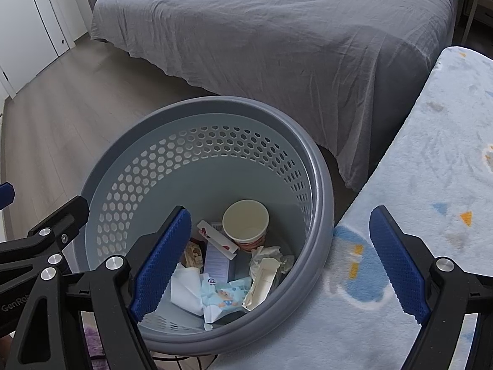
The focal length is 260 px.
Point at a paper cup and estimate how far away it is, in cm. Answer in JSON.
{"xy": [245, 219], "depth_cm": 37.9}
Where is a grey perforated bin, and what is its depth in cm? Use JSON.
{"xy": [211, 105], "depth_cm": 28.8}
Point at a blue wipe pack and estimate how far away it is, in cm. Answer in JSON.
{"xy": [224, 293], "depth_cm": 31.0}
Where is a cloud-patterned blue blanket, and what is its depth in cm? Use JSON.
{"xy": [488, 196], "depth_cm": 19.5}
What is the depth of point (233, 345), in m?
0.128
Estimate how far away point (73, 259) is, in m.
0.160
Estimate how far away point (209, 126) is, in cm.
30.7
